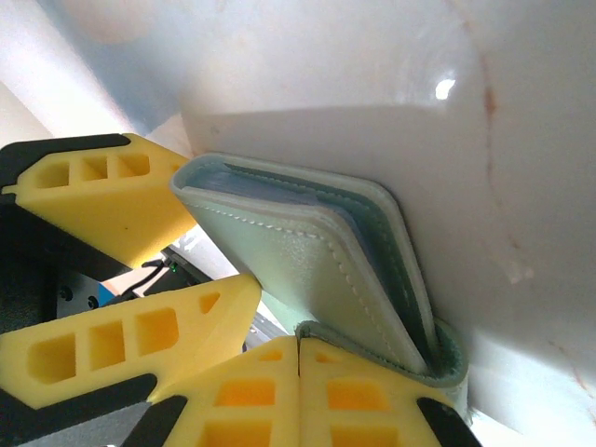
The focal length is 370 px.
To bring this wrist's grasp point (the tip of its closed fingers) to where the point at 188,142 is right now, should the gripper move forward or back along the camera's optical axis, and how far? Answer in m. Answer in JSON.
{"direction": "forward", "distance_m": 0.031}

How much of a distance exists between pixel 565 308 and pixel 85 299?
0.538 feet

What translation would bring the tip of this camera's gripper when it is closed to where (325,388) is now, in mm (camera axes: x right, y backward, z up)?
(4, 26, 3)

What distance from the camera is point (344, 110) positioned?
0.059 metres

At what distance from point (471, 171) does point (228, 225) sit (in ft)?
0.193

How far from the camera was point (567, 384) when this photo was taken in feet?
0.228

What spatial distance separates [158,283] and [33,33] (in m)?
0.353

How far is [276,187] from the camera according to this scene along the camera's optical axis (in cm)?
8.6

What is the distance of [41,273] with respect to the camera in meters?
0.138

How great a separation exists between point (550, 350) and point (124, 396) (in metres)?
0.089

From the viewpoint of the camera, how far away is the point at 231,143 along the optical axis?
0.331 ft

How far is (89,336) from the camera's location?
9.0 centimetres

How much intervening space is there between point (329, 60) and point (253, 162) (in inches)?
1.75

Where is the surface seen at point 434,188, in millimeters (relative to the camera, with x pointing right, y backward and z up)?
(22, -57, 5)

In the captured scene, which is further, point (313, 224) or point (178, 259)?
point (178, 259)

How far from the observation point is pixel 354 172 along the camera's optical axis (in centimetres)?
7.0

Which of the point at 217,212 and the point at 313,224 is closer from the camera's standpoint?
the point at 313,224

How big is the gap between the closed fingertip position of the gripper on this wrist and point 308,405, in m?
0.033

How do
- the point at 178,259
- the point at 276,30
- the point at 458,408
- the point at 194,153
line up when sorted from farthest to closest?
1. the point at 178,259
2. the point at 194,153
3. the point at 458,408
4. the point at 276,30

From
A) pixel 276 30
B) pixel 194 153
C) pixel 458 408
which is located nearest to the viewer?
pixel 276 30

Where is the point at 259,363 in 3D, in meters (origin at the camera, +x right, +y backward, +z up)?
(-0.008, -0.075, -0.029)

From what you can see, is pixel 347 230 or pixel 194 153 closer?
pixel 347 230

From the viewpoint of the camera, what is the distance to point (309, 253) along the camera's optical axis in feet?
0.226

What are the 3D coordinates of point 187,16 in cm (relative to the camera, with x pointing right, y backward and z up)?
(-2.1, -7.1, 4.1)

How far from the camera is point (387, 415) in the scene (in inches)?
2.31

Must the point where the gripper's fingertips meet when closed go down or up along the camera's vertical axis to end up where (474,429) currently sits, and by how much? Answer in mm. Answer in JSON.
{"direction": "down", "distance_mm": 39}
